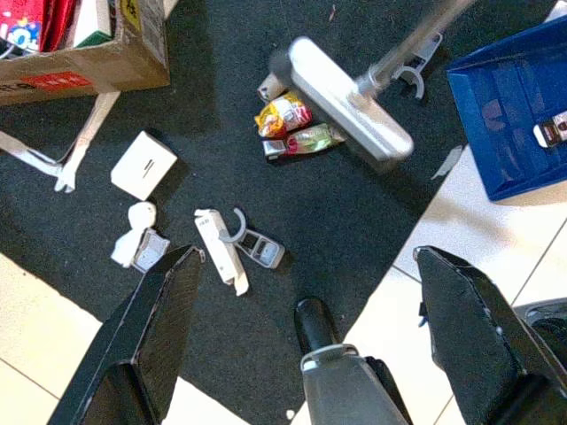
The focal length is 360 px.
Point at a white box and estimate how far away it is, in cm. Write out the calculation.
Pixel: (143, 164)
Edge pixels: (124, 191), (161, 143)
Apparent size = √((161 − 124)² + (191 − 143)²) = 61 px
Real size ≈ 10.7 cm
Depth = focal length × real size / apparent size = 360 × 10.7 / 61 = 63.1 cm
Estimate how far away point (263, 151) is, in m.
0.674
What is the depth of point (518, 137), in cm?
64.8
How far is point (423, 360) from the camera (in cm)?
66.8
